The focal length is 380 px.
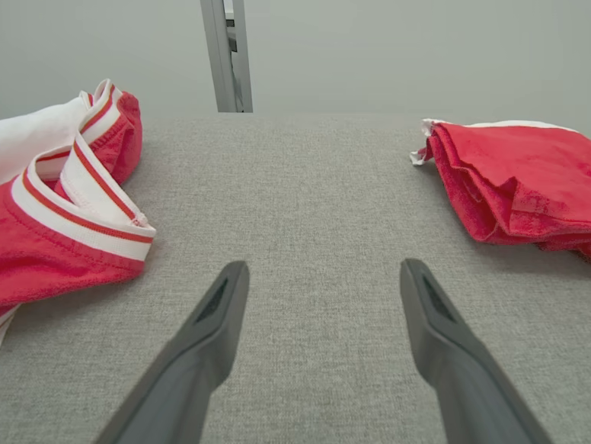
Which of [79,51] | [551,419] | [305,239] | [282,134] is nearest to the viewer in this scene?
[551,419]

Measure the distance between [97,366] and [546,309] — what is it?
223 mm

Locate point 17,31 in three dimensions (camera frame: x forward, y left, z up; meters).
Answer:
(0.472, 0.354, 0.242)

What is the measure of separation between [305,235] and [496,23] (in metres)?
0.476

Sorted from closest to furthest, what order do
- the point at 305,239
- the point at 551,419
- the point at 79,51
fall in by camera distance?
the point at 551,419 < the point at 305,239 < the point at 79,51

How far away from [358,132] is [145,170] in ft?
0.586

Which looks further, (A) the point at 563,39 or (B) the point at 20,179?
(A) the point at 563,39

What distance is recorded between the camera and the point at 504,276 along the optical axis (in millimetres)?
208

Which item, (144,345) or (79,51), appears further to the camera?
(79,51)

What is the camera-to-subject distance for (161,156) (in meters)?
0.289

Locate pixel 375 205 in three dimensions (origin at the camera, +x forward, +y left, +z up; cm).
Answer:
(25.1, -5.5, 1.1)

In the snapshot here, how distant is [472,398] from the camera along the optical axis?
2.61 inches

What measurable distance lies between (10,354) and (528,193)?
0.257m

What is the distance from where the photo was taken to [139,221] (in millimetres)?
205

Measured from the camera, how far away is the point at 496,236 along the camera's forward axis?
0.202 metres

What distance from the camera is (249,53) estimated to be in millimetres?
508

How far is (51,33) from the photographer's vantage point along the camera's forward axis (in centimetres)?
47.6

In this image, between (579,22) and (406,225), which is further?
(579,22)

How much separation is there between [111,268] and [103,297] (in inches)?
0.69

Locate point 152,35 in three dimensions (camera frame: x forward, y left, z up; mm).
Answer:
(484, 186, 243)

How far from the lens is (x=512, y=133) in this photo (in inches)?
10.39

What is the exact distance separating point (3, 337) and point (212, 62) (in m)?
0.429

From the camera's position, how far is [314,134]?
32.4cm
